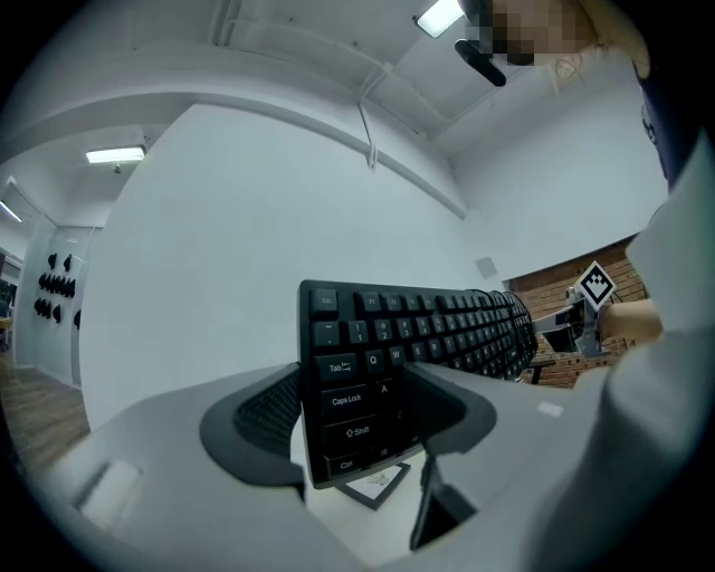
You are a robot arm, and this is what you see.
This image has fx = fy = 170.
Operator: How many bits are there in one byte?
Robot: Eight bits
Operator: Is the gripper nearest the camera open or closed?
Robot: Partly open, around the keyboard
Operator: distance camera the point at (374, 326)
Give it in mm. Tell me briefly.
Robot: Close to 98 millimeters.
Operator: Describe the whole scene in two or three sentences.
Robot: A black computer keyboard stands tilted up between the dark fingers of a gripper, in a room with white walls and ceiling lights. On the right, a hand holds another device with a black-and-white square marker, in front of a brick wall. On the left, dark objects hang in rows on a pale wall above a wood-look floor.
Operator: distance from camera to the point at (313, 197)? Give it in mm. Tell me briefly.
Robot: I'd estimate 590 millimeters.
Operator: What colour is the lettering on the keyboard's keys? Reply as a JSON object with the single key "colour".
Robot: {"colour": "white"}
